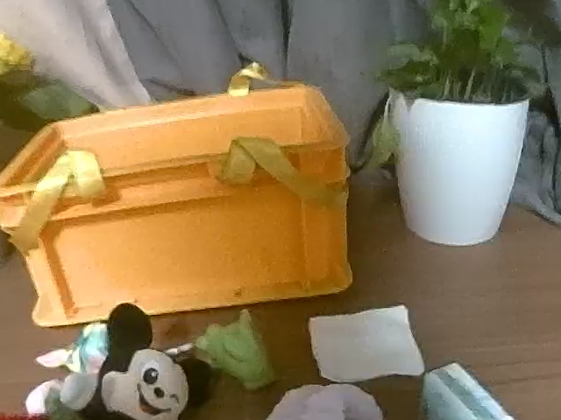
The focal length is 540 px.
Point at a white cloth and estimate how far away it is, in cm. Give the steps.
Position in the image: (365, 342)
Edges: (312, 353), (415, 340)
Size in the image = √((415 − 312)² + (353 − 340)²) = 104 px
Physical size ≈ 8.0 cm
Distance = focal length × physical size ÷ size in the image = 540 × 8.0 ÷ 104 = 41.5 cm
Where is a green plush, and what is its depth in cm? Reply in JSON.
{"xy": [242, 351], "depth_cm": 36.2}
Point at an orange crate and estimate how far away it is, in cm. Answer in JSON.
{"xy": [194, 228], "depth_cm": 42.2}
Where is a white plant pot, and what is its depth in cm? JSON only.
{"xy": [457, 176], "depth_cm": 47.9}
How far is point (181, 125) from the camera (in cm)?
53.0
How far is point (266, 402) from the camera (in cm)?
37.5
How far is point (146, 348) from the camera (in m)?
0.35
